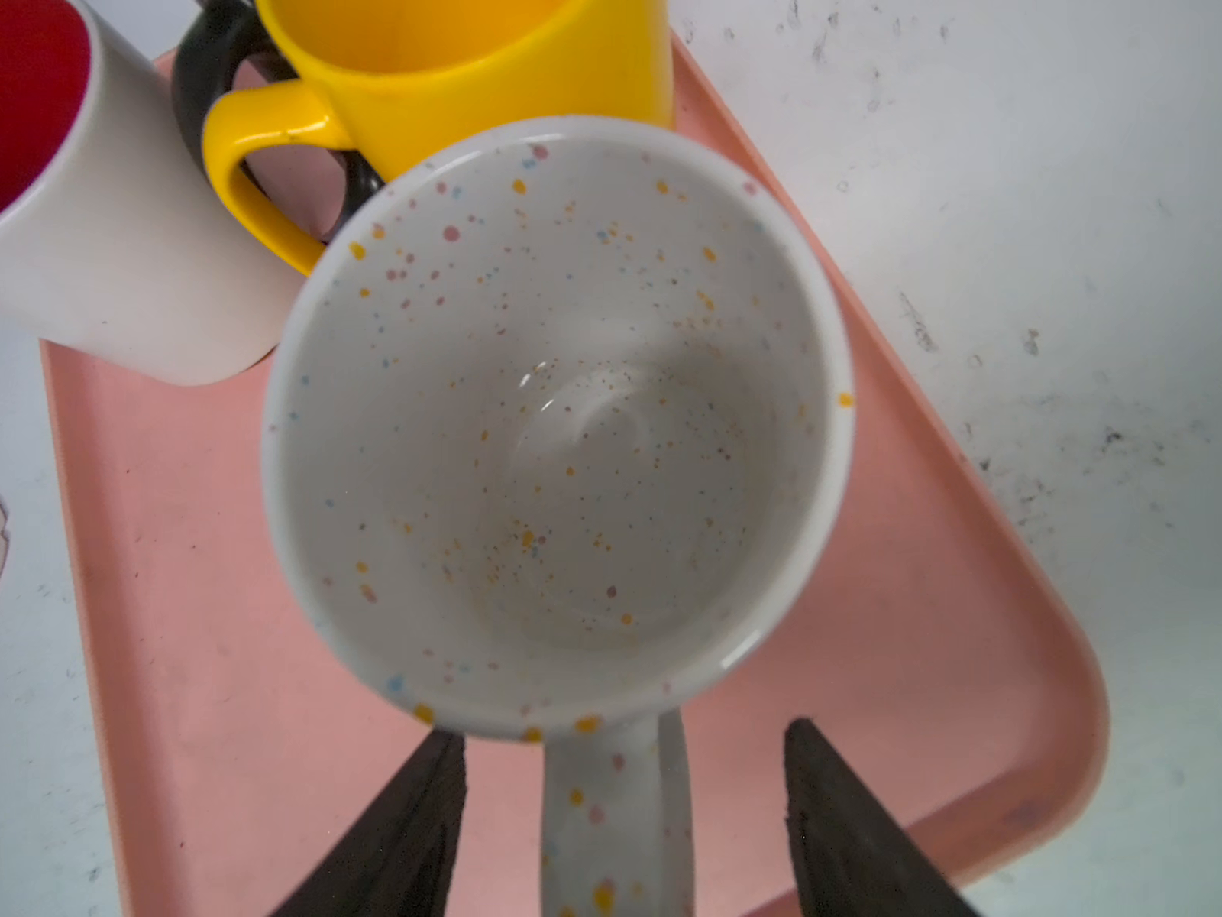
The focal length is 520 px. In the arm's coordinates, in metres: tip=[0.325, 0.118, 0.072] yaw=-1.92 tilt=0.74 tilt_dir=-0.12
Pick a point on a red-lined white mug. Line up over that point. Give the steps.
Red-lined white mug: pixel (64, 224)
Going straight down, the gripper lands at: (619, 744)
Offset right in the picture ≈ -0.136 m
Offset up in the picture ≈ 0.108 m
Picture right, in the arm's axes = (cos(yaw), sin(yaw)) = (cos(-1.92), sin(-1.92)) = (-0.342, -0.940)
Picture up, in the arm's axes = (-sin(yaw), cos(yaw)) = (0.940, -0.342)
Move = offset right × picture right + offset up × picture up = -0.136 × (-0.342, -0.940) + 0.108 × (0.940, -0.342) = (0.148, 0.091) m
Goal = tip + move = (0.325, 0.118) + (0.148, 0.091) = (0.473, 0.209) m
Distance to move = √(0.148² + 0.091²) = 0.174 m
Already lined up (within 0.02 m)? 0.174 ≥ 0.02, so no
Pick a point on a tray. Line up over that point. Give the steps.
Tray: pixel (929, 651)
Going straight down, the gripper lands at: (619, 744)
Offset right in the picture ≈ 0.075 m
Offset up in the picture ≈ 0.010 m
Picture right, in the arm's axes = (cos(yaw), sin(yaw)) = (cos(-1.92), sin(-1.92)) = (-0.342, -0.940)
Picture up, in the arm's axes = (-sin(yaw), cos(yaw)) = (0.940, -0.342)
Move = offset right × picture right + offset up × picture up = 0.075 × (-0.342, -0.940) + 0.010 × (0.940, -0.342) = (-0.016, -0.074) m
Goal = tip + move = (0.325, 0.118) + (-0.016, -0.074) = (0.309, 0.044) m
Distance to move = √((-0.016)² + (-0.074)²) = 0.076 m
Already lined up (within 0.02 m)? 0.076 ≥ 0.02, so no
